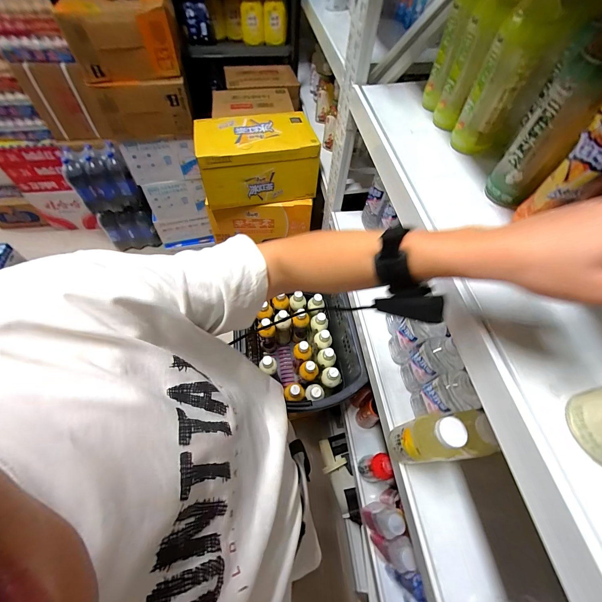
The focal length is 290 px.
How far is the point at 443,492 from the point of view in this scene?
1.790 ft

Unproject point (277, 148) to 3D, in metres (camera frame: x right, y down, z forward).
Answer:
(-0.077, -0.498, 0.916)

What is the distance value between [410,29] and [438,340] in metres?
0.709

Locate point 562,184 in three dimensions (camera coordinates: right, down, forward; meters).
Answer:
(0.293, -0.132, 0.324)

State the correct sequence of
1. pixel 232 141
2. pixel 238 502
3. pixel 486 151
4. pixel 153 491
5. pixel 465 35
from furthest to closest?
pixel 232 141, pixel 486 151, pixel 465 35, pixel 238 502, pixel 153 491

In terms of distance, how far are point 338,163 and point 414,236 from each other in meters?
0.642

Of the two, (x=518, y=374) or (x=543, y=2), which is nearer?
(x=518, y=374)

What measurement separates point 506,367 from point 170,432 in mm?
325

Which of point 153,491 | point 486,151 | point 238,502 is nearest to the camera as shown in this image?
point 153,491

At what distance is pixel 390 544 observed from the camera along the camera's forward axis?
2.370 ft

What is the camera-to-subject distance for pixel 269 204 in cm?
107.6

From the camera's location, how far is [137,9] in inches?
35.29

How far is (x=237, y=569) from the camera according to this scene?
0.241 m

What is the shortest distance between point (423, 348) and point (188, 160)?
4.364 ft

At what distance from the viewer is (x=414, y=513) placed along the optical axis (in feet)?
1.777

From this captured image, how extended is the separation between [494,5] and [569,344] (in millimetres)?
464

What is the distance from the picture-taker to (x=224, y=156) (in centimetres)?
87.3

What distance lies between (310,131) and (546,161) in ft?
2.638

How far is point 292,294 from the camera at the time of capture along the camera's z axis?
1083 millimetres

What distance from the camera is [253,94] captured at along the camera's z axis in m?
1.158

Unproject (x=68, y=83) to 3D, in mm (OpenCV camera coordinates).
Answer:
(-1117, -1048, 1326)

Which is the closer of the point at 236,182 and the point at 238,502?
the point at 238,502

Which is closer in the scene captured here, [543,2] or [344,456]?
[543,2]
